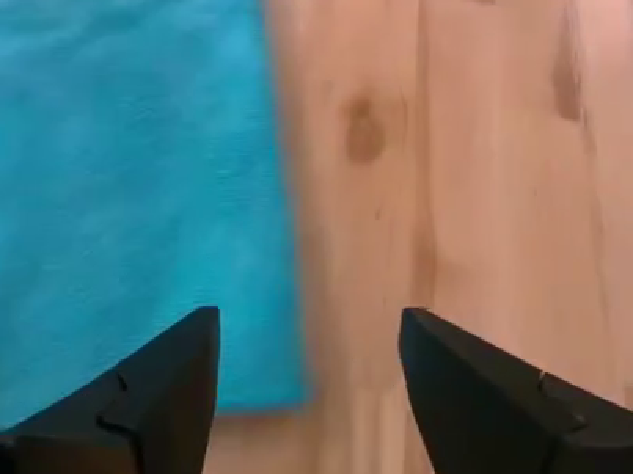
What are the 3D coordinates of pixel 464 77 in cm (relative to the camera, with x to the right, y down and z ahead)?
(7.1, -7.8, 25.6)

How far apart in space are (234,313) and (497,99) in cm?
16.7

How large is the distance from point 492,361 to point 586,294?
173 mm

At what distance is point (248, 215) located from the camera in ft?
0.648

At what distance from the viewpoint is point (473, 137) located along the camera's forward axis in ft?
0.799

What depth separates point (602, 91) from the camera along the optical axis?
0.277 m

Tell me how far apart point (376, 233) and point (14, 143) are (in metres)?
0.145

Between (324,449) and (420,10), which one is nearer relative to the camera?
(324,449)

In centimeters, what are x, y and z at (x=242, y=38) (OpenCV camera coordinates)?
(-3.4, -8.9, 22.8)

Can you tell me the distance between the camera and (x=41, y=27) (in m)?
0.202

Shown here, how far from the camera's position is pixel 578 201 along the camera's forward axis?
0.809 feet

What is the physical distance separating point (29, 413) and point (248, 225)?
0.099 meters

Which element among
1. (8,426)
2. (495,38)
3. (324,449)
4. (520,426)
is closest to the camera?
(520,426)

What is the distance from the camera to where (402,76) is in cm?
24.5

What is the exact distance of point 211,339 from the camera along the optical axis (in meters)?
0.089

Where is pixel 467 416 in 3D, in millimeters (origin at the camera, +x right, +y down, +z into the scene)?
(23, 27, 79)

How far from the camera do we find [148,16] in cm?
21.9

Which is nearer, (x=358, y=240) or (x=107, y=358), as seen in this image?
(x=107, y=358)

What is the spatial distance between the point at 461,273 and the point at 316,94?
10.0 centimetres

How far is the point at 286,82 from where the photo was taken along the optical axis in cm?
22.7

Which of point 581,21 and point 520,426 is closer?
point 520,426

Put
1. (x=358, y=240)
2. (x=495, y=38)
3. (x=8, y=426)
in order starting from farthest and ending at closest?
(x=495, y=38), (x=358, y=240), (x=8, y=426)

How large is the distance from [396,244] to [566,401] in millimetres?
145
